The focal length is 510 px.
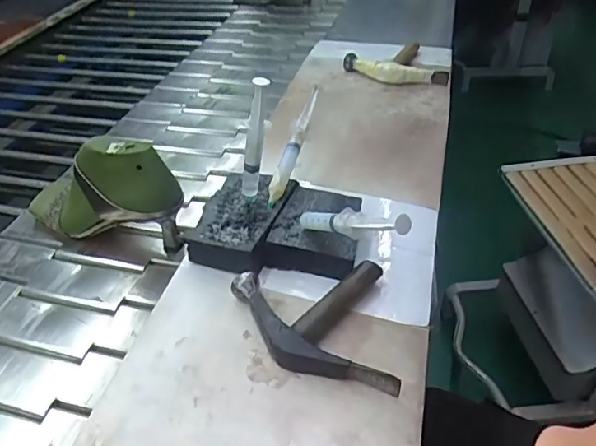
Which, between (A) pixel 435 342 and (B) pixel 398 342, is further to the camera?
(A) pixel 435 342

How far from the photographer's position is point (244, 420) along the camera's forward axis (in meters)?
0.393

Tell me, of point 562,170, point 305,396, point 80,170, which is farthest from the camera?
point 562,170

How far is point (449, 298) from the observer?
4.424 feet

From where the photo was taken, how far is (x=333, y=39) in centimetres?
100.4

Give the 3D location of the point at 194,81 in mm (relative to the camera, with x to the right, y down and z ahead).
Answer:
(-210, -287, 1039)

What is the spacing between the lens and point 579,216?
3.167ft

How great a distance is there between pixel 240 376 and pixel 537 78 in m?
2.410

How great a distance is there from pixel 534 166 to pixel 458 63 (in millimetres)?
1503

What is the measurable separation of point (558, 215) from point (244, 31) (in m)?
0.810

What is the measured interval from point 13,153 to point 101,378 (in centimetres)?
52.3

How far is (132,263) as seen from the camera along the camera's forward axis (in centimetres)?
61.5

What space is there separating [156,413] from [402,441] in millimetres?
187

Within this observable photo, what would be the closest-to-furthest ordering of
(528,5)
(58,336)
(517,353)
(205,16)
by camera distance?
(58,336) < (517,353) < (205,16) < (528,5)

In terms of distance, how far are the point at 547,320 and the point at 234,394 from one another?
3.229 feet

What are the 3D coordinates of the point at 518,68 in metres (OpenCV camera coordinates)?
(0.962, -0.675, 2.279)

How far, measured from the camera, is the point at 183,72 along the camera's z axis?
1.075 metres

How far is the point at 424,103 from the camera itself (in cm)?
77.7

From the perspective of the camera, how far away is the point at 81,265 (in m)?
0.616

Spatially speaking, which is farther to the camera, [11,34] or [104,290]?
[11,34]

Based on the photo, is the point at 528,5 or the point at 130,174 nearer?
the point at 130,174

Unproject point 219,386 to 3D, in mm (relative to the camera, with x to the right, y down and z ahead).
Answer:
(-64, 134, 419)

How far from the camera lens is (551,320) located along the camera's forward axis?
1.173 meters
